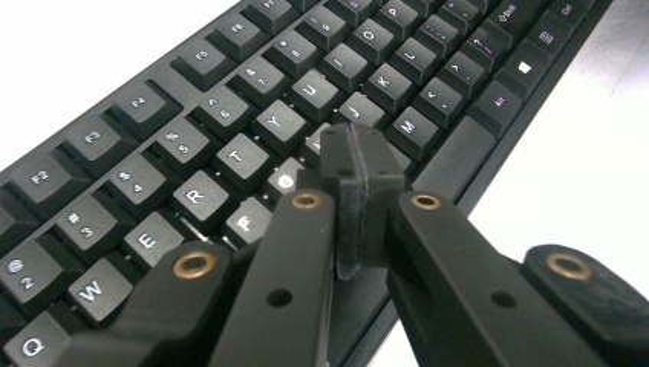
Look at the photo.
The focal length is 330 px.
### Give the 3D distance separating point (152, 228) and the keyboard at (230, 144). Report lengths in inches. Digits only.
1.4

### Give the 3D distance separating point (626, 68) and point (360, 217). Report lengths in inches. Digits only.
7.4

### Give the 3D distance separating point (605, 268) and point (554, 94). Report lengths in inches. Digits only.
5.2

### Give the 3D distance separating point (189, 227) and point (178, 86). Report lengths in inches. Digits only.
2.1

### Depth estimate for the keyboard at (230, 144), please. Report lengths in inches. Digits only.
4.5

